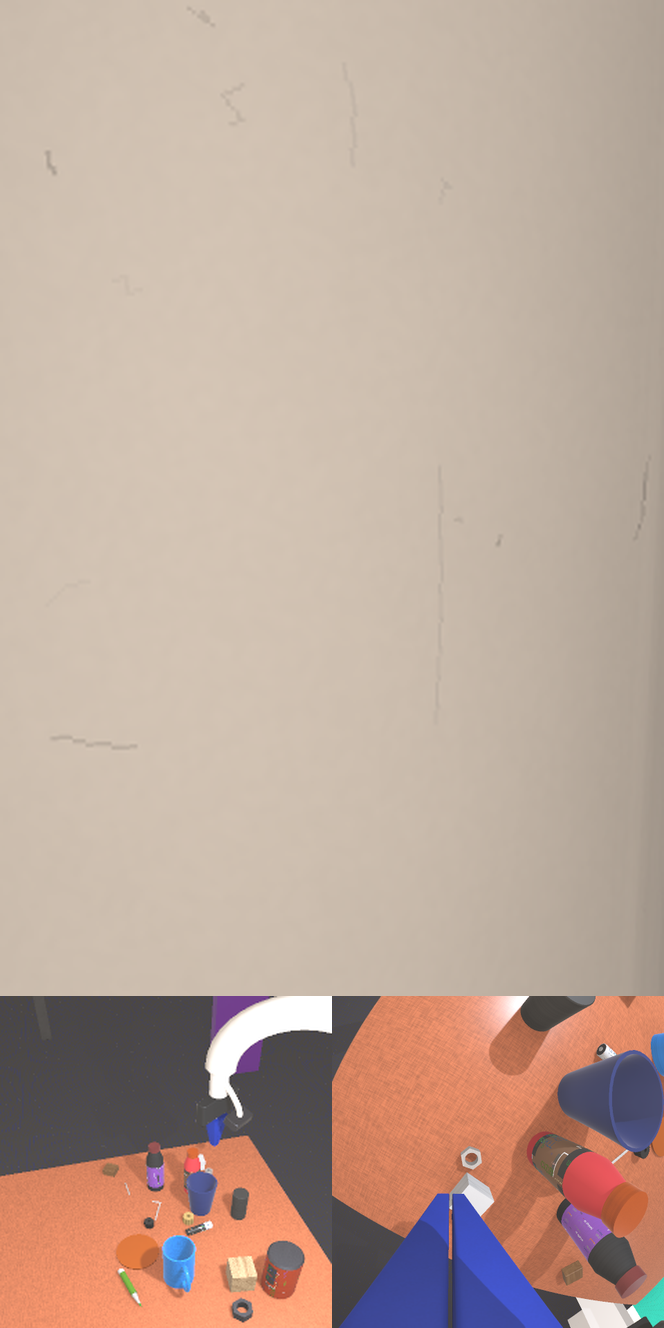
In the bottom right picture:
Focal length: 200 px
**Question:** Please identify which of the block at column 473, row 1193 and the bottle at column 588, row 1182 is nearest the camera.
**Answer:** The bottle.

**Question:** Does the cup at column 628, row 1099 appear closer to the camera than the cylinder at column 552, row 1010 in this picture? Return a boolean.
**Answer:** False

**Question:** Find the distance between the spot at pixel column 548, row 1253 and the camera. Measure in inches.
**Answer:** About 10.9 in.

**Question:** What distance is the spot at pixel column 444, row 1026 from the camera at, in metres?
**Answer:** About 0.156 m.

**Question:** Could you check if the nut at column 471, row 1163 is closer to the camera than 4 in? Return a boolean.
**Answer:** False

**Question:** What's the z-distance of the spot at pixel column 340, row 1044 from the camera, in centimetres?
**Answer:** About 64.9 cm.

